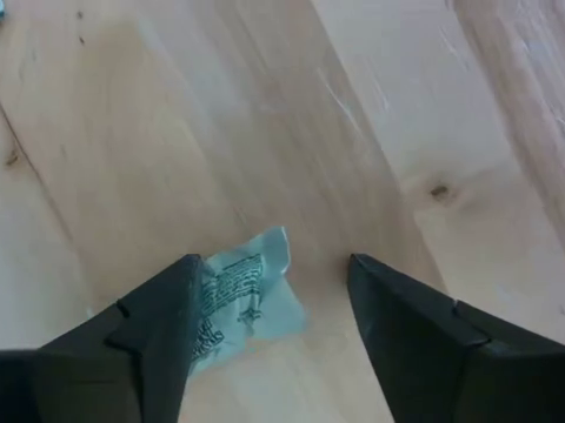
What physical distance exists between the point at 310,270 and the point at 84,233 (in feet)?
0.207

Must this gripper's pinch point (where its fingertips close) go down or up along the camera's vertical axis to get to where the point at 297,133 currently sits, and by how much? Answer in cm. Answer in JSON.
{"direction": "up", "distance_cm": 3.8}

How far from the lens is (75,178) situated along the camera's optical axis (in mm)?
99

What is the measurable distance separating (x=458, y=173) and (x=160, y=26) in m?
0.084

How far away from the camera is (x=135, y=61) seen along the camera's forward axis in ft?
0.310

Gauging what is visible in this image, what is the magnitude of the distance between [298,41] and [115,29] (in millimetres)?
46

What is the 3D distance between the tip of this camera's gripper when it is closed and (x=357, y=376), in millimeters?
36

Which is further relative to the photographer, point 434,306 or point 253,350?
point 253,350

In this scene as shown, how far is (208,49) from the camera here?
95 millimetres

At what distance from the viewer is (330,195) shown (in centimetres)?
10.3

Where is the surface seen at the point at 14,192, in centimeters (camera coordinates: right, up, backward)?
(-7.4, 0.5, -9.9)

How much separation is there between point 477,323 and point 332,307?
0.042 metres

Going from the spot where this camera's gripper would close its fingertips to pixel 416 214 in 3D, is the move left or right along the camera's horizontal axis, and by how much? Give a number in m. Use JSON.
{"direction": "right", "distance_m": 0.034}

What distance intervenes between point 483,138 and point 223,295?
0.258ft

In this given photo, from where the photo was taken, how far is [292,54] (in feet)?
0.315

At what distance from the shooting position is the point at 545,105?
101mm

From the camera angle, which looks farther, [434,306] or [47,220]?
[47,220]

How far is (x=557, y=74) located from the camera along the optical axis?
10.0 cm

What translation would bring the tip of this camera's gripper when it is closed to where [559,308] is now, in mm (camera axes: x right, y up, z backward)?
(74, -8, -1)

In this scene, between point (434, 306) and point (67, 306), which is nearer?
point (434, 306)

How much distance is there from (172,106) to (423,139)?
0.212 feet

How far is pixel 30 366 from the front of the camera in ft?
0.106

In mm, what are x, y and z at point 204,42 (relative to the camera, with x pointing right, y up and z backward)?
(-20, 42, -95)

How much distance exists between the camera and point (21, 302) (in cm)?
10.4

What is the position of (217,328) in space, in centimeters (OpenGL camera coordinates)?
(-1.8, -3.2, -10.5)
